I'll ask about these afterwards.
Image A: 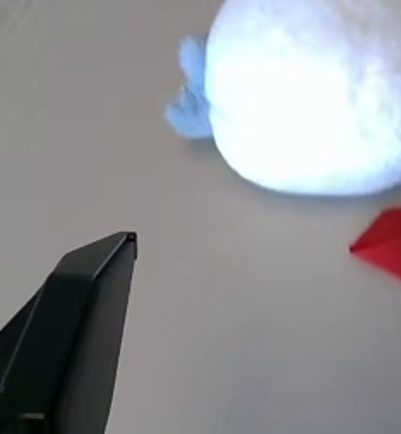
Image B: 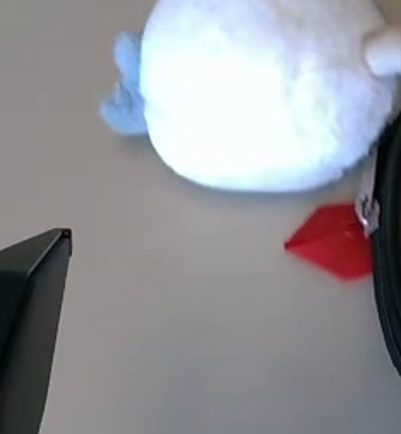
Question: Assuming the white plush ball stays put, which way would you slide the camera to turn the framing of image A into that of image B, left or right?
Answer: right

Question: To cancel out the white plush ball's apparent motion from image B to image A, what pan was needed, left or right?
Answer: right

